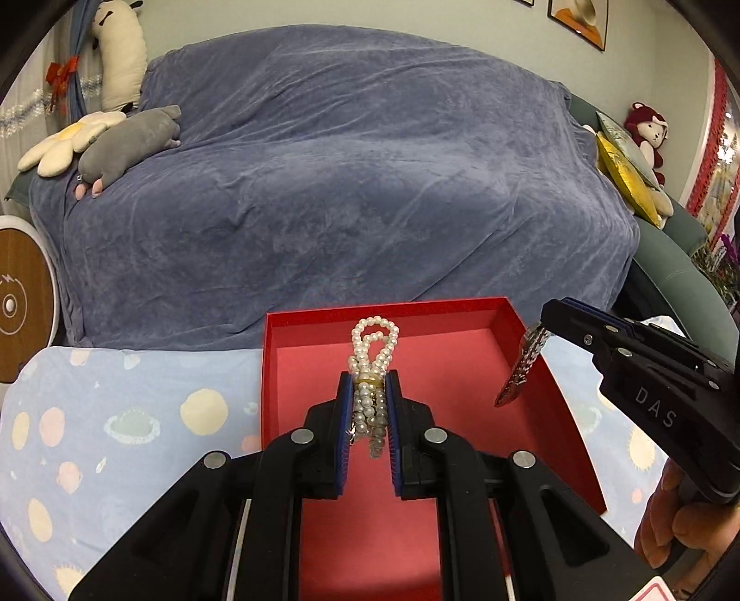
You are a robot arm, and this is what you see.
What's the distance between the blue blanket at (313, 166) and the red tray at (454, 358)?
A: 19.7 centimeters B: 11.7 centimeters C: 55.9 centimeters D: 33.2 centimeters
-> C
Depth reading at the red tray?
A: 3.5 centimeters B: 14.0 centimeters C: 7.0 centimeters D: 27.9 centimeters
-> D
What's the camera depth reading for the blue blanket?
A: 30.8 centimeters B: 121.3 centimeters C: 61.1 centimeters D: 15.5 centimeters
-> C
